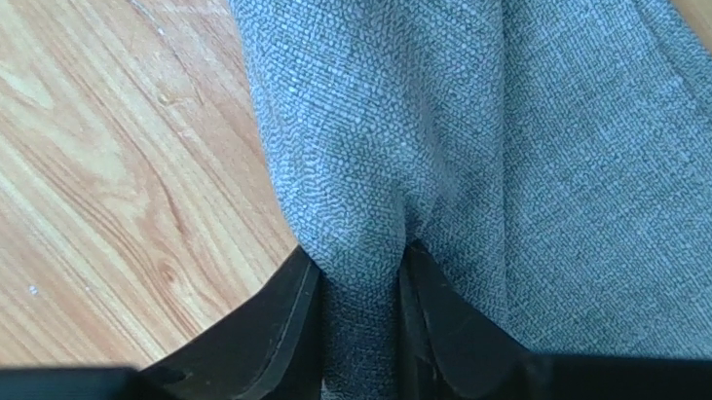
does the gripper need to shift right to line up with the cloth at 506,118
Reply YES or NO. YES
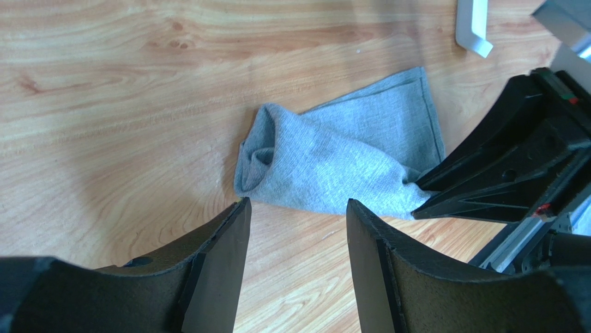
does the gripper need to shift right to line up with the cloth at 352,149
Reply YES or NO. YES
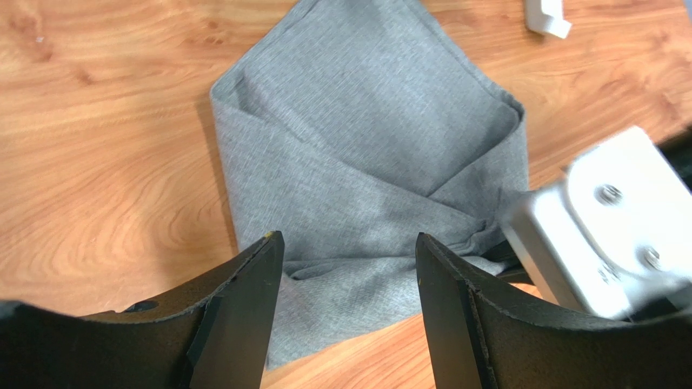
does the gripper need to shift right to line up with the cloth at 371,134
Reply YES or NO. YES
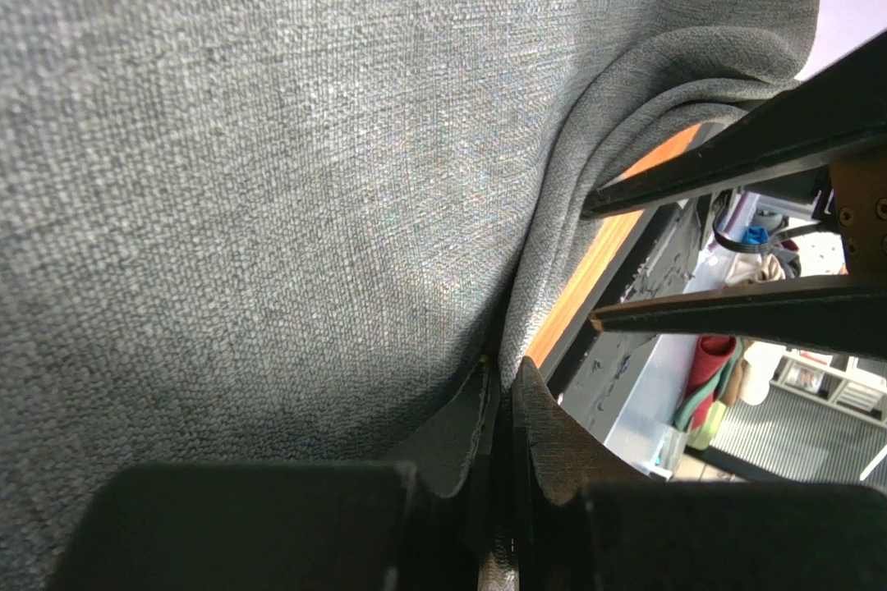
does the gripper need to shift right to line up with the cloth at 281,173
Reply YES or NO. NO
